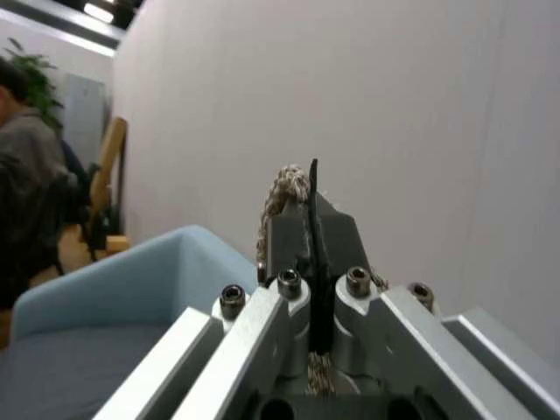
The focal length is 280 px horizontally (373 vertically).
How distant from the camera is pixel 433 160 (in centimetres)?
55.4

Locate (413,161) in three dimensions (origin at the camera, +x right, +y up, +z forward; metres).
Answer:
(0.284, 0.079, 0.586)

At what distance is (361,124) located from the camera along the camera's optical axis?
689 millimetres

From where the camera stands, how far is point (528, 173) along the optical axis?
440mm

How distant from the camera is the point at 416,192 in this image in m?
0.58

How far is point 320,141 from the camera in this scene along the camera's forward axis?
79.8 cm

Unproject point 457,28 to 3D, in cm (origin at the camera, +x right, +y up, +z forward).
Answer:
(33.8, 25.9, 52.5)

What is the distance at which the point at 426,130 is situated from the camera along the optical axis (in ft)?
1.85

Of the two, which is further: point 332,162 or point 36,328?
point 36,328

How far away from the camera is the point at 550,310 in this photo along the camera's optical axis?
0.42 metres

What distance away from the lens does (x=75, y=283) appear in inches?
45.02

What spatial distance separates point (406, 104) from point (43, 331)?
1.40 m

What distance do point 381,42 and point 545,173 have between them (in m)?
0.38

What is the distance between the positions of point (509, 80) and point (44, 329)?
5.055 ft

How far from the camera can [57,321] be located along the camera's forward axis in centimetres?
111.9

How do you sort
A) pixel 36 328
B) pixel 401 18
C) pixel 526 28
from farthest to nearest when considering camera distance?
pixel 36 328 → pixel 401 18 → pixel 526 28

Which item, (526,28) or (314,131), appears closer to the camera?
(526,28)

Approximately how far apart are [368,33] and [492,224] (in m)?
0.42

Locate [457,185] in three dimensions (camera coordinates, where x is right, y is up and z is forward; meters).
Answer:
(0.334, 0.036, 0.521)

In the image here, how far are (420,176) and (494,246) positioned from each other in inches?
6.31

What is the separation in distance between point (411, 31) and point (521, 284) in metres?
0.42

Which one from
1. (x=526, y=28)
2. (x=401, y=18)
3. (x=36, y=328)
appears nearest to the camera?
(x=526, y=28)
